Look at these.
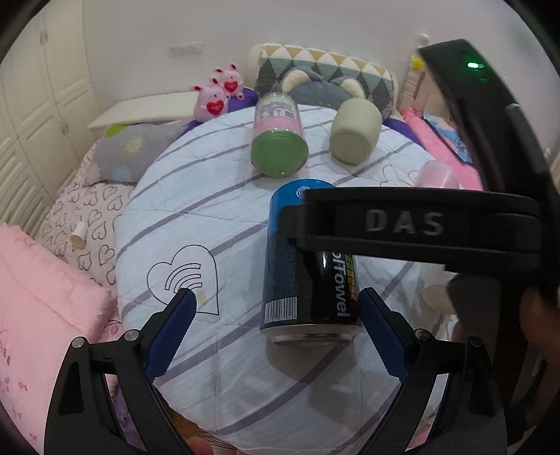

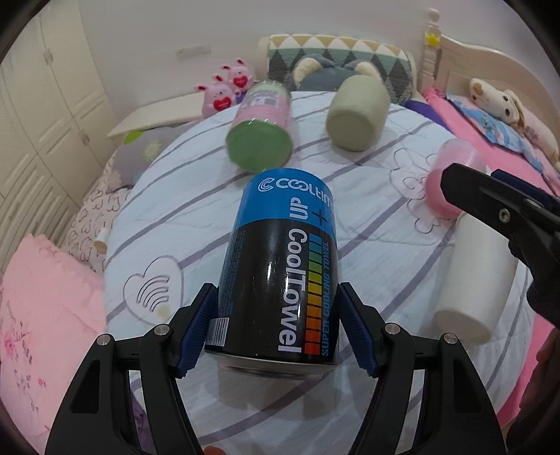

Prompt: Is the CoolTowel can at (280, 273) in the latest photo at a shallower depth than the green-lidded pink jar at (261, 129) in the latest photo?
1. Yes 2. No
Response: 1

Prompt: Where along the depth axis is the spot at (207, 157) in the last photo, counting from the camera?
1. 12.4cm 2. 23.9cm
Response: 2

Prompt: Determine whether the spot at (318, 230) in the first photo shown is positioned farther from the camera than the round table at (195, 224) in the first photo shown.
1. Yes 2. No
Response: 2

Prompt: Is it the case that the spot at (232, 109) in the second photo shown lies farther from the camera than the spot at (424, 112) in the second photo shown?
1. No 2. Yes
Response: 1

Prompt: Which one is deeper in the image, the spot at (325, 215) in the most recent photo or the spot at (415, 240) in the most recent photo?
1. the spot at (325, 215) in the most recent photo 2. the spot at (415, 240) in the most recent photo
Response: 2

